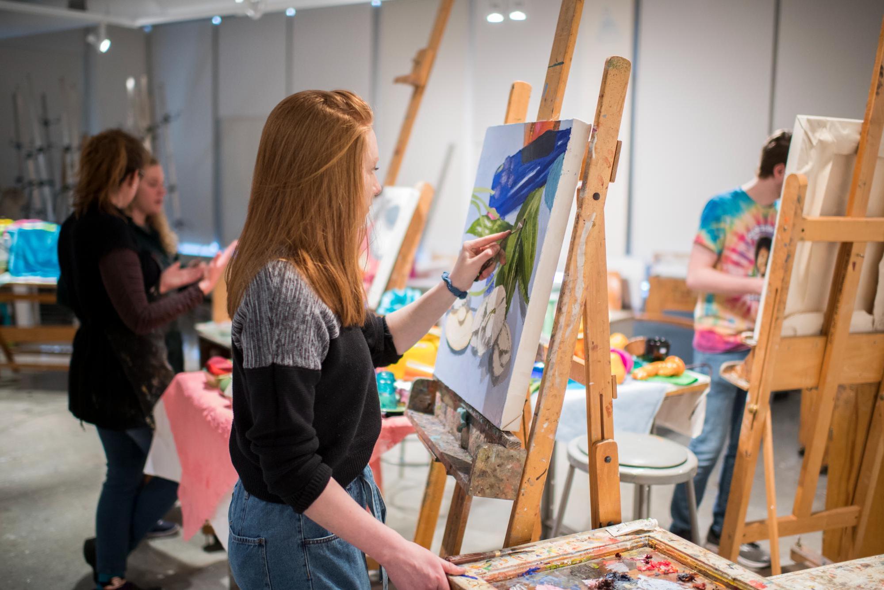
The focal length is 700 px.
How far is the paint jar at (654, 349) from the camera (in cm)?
249.2
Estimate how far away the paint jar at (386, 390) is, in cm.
203.9
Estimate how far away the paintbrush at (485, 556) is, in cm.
118.0
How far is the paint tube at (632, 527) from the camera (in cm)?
129.1
